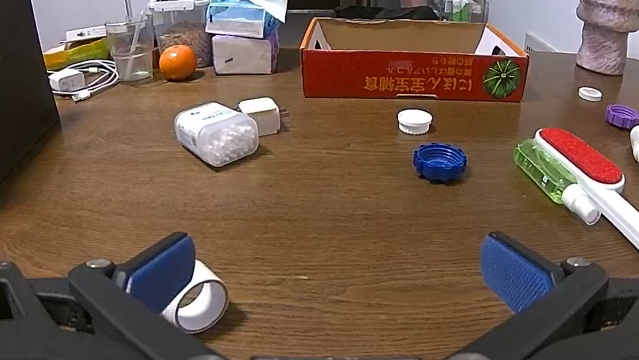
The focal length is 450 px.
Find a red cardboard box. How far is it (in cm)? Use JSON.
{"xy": [349, 59], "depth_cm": 60.9}
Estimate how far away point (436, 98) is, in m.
0.634
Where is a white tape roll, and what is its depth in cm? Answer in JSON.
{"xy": [209, 303], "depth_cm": 26.6}
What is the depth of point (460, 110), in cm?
60.1
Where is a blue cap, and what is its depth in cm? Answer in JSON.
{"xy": [439, 162], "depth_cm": 44.6}
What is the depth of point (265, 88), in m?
0.671
